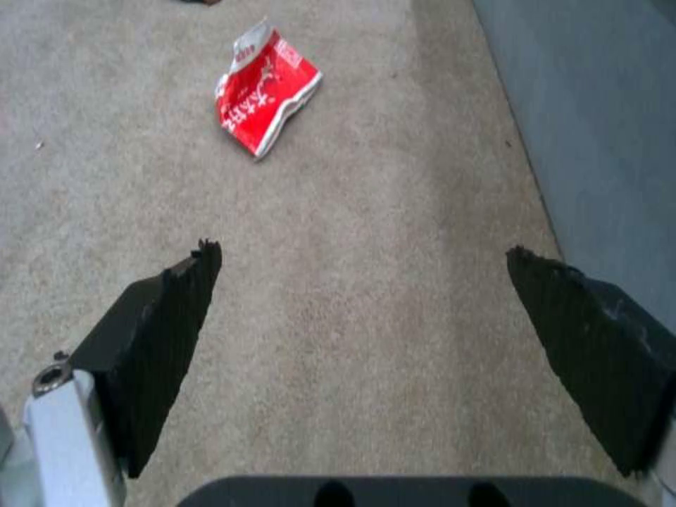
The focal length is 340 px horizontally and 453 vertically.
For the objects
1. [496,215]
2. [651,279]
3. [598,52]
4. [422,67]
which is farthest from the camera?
[422,67]

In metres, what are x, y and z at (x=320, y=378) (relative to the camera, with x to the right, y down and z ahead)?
(-0.013, 0.072, 0.269)

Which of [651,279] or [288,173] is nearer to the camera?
[651,279]

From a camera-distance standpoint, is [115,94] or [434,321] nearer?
[434,321]

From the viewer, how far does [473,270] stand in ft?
1.094

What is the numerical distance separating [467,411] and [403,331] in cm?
6.7

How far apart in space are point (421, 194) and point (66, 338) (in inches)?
13.56

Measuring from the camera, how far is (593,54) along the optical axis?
0.294 metres

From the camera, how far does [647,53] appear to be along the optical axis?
0.235 m

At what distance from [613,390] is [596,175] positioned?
0.275m

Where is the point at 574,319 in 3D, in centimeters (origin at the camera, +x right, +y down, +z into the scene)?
(6.3, 1.3, 9.1)

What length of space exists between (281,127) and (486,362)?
0.982 ft

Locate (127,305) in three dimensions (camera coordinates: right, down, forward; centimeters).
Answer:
(-5.0, 0.9, 8.1)

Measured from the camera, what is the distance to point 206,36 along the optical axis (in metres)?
0.556

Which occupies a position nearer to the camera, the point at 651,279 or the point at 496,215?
the point at 651,279

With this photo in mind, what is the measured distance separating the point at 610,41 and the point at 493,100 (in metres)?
0.227

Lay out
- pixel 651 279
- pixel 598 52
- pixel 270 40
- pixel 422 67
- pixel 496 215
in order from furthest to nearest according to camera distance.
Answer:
pixel 422 67 → pixel 270 40 → pixel 496 215 → pixel 598 52 → pixel 651 279

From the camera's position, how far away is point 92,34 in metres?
0.537

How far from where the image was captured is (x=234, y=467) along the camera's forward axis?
0.767 feet

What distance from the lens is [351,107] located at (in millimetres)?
472

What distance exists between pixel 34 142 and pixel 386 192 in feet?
1.322

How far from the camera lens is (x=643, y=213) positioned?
9.44 inches

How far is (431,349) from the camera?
288 millimetres
